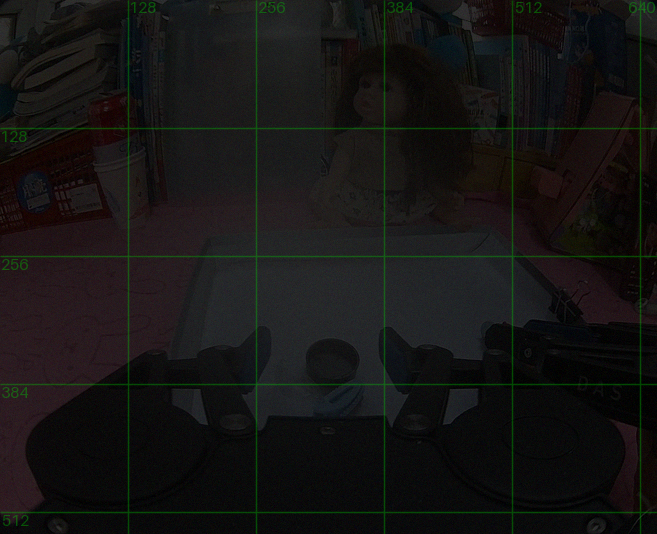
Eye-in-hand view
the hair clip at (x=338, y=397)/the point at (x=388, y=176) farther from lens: the point at (x=388, y=176)
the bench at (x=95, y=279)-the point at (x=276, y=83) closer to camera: the bench at (x=95, y=279)
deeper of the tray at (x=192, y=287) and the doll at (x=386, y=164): the doll
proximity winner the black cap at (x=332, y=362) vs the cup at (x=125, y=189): the black cap
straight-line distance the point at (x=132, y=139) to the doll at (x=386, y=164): 32.1 centimetres
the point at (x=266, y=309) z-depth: 23.9 centimetres
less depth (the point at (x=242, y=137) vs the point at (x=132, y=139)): the point at (x=132, y=139)
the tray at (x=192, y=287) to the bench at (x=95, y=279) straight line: 15.6 centimetres
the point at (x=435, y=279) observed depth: 28.2 centimetres
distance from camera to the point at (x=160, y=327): 21.7 centimetres
